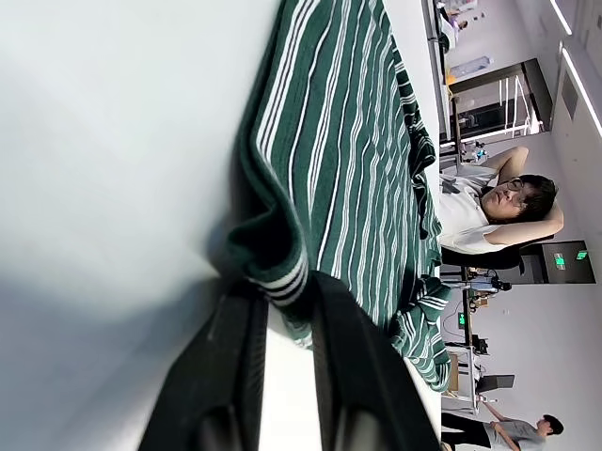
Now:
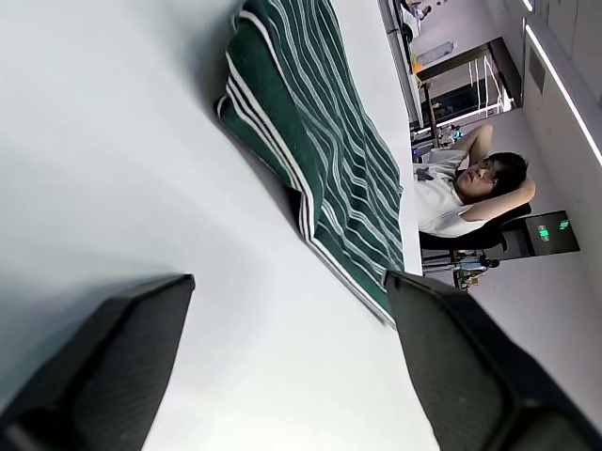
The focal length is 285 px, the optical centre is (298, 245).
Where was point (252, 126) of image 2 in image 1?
moved
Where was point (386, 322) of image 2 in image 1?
hidden
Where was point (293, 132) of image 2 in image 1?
moved
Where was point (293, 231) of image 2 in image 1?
moved
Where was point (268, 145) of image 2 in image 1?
moved
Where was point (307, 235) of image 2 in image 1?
moved
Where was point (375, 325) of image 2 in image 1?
hidden
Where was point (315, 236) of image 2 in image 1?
moved
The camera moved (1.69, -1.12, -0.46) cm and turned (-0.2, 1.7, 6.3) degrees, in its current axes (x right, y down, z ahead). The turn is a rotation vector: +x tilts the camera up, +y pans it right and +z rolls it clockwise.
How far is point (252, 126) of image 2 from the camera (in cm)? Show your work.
Match in image 1: it moved, so can't triangulate
Depth ~ 12.7 cm
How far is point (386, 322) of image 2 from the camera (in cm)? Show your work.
Match in image 1: hidden, so can't triangulate
Depth ~ 27.9 cm
